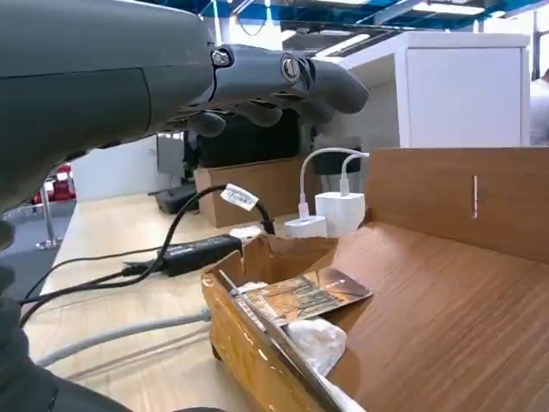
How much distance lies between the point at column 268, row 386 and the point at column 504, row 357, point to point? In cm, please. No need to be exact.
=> 10 centimeters
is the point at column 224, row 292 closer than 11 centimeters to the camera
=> No
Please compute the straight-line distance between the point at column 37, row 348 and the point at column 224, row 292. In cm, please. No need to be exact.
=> 22 centimeters
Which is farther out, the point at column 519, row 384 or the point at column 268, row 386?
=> The point at column 268, row 386
